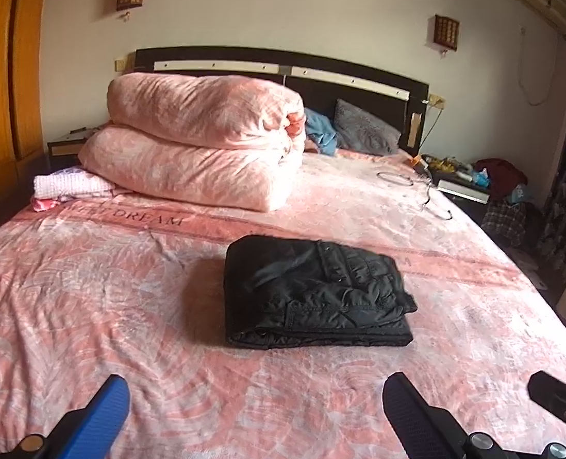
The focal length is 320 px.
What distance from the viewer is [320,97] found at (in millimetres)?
1924

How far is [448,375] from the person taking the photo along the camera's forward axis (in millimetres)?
445

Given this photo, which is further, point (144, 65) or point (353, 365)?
point (144, 65)

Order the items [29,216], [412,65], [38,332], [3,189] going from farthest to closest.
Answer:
[412,65] → [3,189] → [29,216] → [38,332]

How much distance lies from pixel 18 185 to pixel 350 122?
225.3 cm

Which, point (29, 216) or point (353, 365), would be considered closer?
point (353, 365)

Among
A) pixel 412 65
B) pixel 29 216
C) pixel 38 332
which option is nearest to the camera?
pixel 38 332

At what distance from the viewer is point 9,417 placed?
0.241 m

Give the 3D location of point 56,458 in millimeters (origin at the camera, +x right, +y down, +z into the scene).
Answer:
(-60, 58, 51)

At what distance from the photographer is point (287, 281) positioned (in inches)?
19.49

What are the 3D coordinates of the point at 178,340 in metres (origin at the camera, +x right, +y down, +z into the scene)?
(-0.159, 0.166, 0.440)

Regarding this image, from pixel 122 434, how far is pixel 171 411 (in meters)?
0.071

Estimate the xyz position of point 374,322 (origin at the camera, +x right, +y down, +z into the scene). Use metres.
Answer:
(0.145, 0.140, 0.466)

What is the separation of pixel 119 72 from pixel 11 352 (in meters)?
2.067

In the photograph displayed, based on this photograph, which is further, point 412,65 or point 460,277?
point 412,65

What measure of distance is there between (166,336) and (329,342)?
256mm

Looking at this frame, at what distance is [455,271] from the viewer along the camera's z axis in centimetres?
77.9

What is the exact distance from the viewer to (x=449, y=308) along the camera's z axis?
0.618 m

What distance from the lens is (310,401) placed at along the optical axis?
379mm

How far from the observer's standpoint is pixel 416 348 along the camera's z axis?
497mm

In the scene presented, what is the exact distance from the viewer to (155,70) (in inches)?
69.86

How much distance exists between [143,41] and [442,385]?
232.8 cm

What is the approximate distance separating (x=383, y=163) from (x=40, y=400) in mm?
1782
